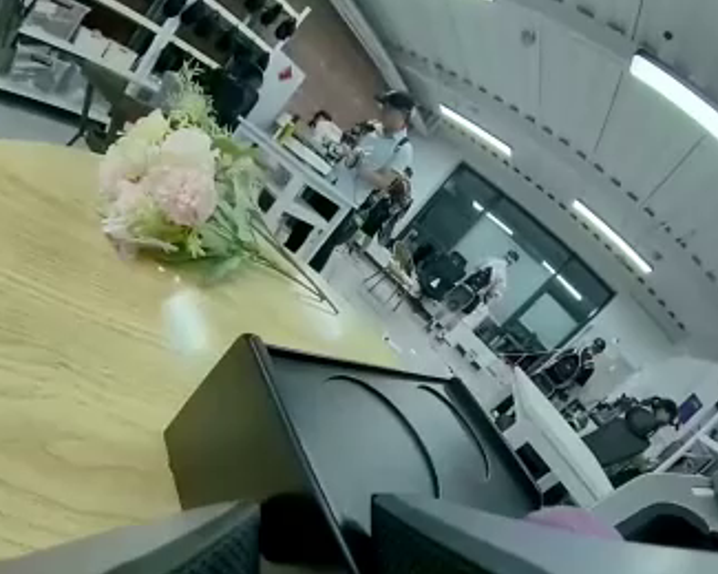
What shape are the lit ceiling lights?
Long, thin rectangles

What's the distance to the flowers seen at x=175, y=188 from the camera position? I need it in meters.
0.21 meters

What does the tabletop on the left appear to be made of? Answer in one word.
Wood

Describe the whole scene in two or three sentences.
The tilted view shows a light wooden table with a bunch of pale pink and cream flowers and a black box-like object in front of the gripper. Behind it is a bright workspace with shelves, desks and chairs, where several people are standing or sitting. Long lights run across the pale ceiling, and there is a large dark-framed window or glass partition at the back.

